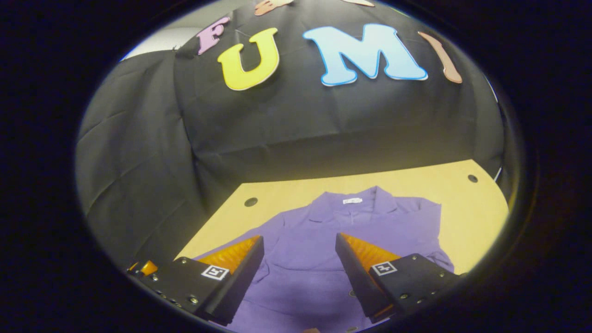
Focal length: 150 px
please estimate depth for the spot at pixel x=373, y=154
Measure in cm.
44.8 centimeters

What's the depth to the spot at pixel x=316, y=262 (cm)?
23.6 centimeters

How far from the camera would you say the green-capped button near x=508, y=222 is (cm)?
Green-capped button not found

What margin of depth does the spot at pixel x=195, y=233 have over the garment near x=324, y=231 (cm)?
39.5 centimeters

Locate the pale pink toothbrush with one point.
Pale pink toothbrush not found

